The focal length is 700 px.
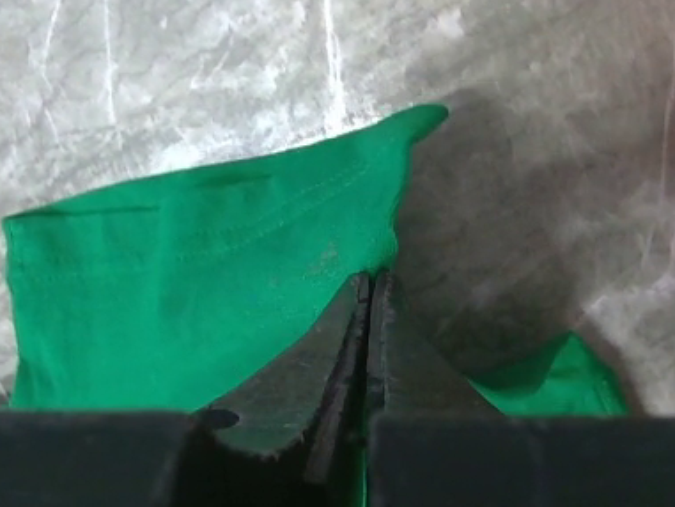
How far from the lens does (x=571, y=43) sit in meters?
0.181

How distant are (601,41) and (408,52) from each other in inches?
2.10

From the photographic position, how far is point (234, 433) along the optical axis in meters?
0.071

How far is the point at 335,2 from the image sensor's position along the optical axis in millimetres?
198

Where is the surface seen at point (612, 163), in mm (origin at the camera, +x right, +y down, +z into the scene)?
(76, -25, 186)

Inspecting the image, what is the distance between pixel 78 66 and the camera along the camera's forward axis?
22.9cm

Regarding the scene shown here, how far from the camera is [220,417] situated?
3.06 inches

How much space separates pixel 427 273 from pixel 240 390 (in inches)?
5.08

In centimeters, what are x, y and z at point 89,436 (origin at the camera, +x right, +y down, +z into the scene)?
(-1.2, 0.9, 3.5)

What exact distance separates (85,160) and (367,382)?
0.174 meters

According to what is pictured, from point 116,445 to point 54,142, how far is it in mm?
227

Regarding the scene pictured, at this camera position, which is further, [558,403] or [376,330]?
[558,403]

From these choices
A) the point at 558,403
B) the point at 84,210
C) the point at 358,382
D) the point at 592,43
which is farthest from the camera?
the point at 84,210

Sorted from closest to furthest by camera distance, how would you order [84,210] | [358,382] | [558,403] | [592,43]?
1. [358,382]
2. [592,43]
3. [558,403]
4. [84,210]

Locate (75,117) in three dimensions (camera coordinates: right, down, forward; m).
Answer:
(-0.086, -0.045, 0.235)

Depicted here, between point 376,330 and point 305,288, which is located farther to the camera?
point 305,288

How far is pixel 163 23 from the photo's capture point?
216 mm

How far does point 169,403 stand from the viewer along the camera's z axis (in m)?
0.252

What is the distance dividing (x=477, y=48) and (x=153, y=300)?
0.446 feet

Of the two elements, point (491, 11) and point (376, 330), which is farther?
point (491, 11)

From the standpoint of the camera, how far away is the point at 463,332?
212 mm

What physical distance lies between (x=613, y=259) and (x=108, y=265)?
0.546ft

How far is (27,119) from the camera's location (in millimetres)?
241
